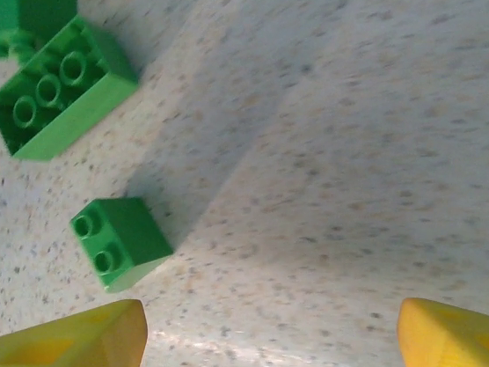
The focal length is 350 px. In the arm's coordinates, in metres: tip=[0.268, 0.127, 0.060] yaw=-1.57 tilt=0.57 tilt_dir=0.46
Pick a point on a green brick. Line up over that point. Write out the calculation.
Green brick: at (27, 7)
Where the gripper would land: (303, 280)
Error right in the image ≈ -0.111 m
Error up in the image ≈ 0.116 m
Image right, in the arm's axes = (cos(yaw), sin(yaw)) = (cos(-1.57), sin(-1.57)) = (0.001, -1.000)
Image up, in the arm's axes = (-sin(yaw), cos(yaw)) = (1.000, 0.001)
Move = error right × image right + error up × image up = -0.111 × (0.001, -1.000) + 0.116 × (1.000, 0.001) = (0.116, 0.111) m
Goal = tip + move = (0.268, 0.127) + (0.116, 0.111) = (0.384, 0.238) m
Distance to move = √(0.116² + 0.111²) = 0.161 m
Lined up before the move (within 0.02 m)? 0.161 ≥ 0.02, so no
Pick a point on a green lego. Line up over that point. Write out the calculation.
Green lego: at (125, 243)
Where the gripper would land: (303, 280)
Error right in the image ≈ -0.064 m
Error up in the image ≈ 0.017 m
Image right, in the arm's axes = (cos(yaw), sin(yaw)) = (cos(-1.57), sin(-1.57)) = (0.001, -1.000)
Image up, in the arm's axes = (-sin(yaw), cos(yaw)) = (1.000, 0.001)
Move = error right × image right + error up × image up = -0.064 × (0.001, -1.000) + 0.017 × (1.000, 0.001) = (0.017, 0.064) m
Goal = tip + move = (0.268, 0.127) + (0.017, 0.064) = (0.285, 0.191) m
Distance to move = √(0.017² + 0.064²) = 0.066 m
Lined up before the move (within 0.02 m)? 0.066 ≥ 0.02, so no
